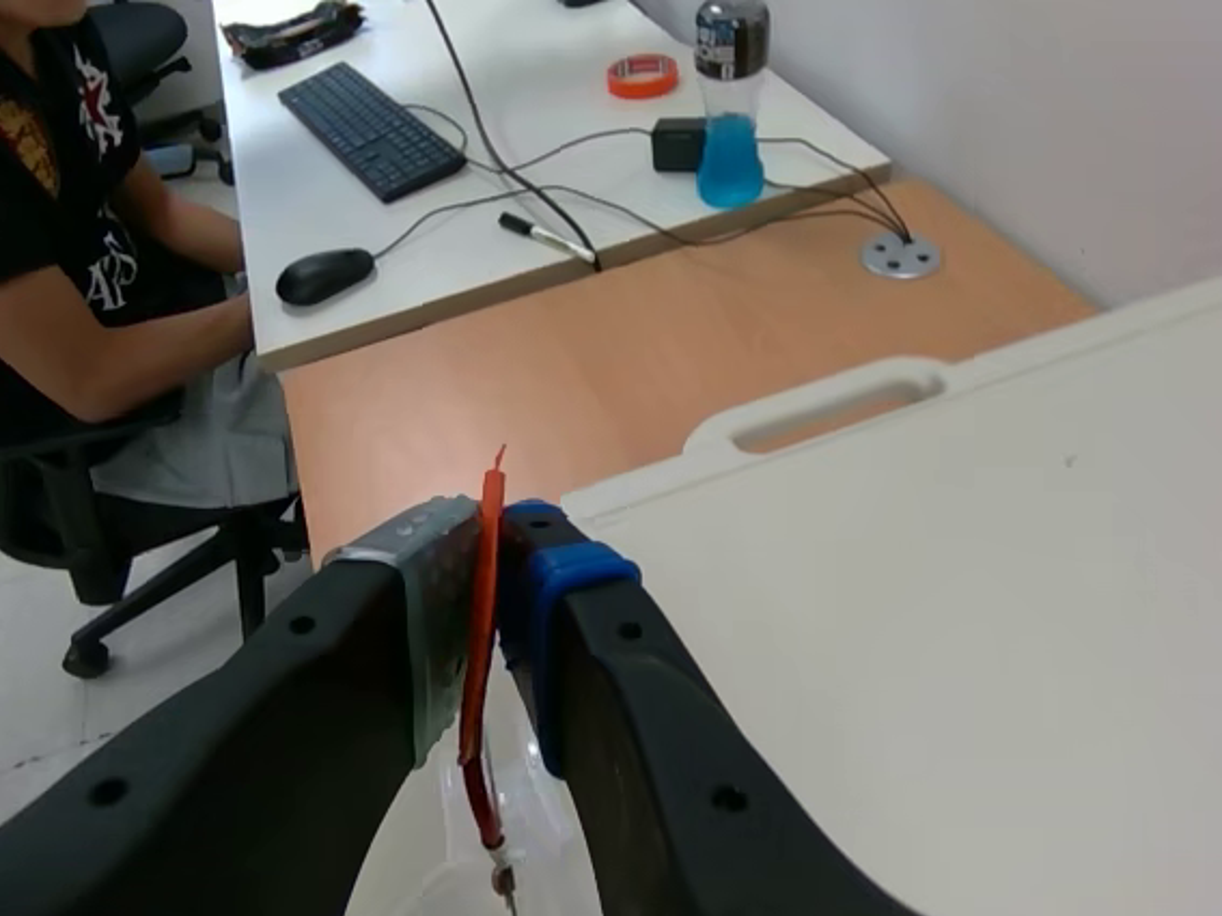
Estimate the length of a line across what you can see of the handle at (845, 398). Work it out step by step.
Actual size ≈ 13.1 cm
Edge pixels: (686, 452), (946, 365)
Size in the image = √((946 - 686)² + (452 - 365)²) = 274 px
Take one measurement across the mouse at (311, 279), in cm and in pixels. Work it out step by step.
Actual size ≈ 10.5 cm
Edge pixels: (276, 291), (374, 258)
Size in the image = √((374 - 276)² + (291 - 258)²) = 103 px
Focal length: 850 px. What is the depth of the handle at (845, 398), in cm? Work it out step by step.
Depth = focal length × actual size / size in the image = 850 × 13.1 / 274 = 40.6 cm
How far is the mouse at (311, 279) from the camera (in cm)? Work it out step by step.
Depth = focal length × actual size / size in the image = 850 × 10.5 / 103 = 86.7 cm
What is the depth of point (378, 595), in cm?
9.6
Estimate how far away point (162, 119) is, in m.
2.648
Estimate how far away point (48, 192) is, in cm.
80.5
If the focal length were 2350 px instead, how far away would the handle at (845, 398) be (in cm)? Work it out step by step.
Depth = focal length × actual size / size in the image = 2350 × 13.1 / 274 = 112.4 cm
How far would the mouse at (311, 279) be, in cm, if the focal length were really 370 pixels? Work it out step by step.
Depth = focal length × actual size / size in the image = 370 × 10.5 / 103 = 37.7 cm
